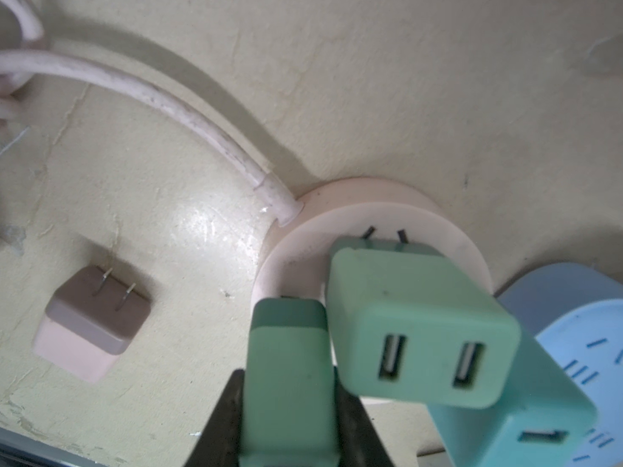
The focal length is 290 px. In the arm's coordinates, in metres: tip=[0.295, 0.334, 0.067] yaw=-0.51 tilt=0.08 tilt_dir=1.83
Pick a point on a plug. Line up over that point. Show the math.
Plug: at (426, 338)
Spot straight below the gripper: (290, 279)
Error right in the picture: about 0.034 m
Error up in the picture: about 0.035 m (measured in the arm's xy plane; from this camera angle, the point appears below the landing spot)
Picture right, in the arm's axes = (cos(yaw), sin(yaw)) = (cos(-0.51), sin(-0.51)) = (0.873, -0.488)
Picture up, in the arm's axes = (-sin(yaw), cos(yaw)) = (0.488, 0.873)
Move = error right * picture right + error up * picture up = 0.034 * (0.873, -0.488) + 0.035 * (0.488, 0.873) = (0.047, 0.014) m
New position = tip + move = (0.295, 0.334) + (0.047, 0.014) = (0.342, 0.348) m
Length of the move = sqrt(0.047^2 + 0.014^2) = 0.049 m
Lined up before the move (within 0.02 m)? 0.049 >= 0.02, so no
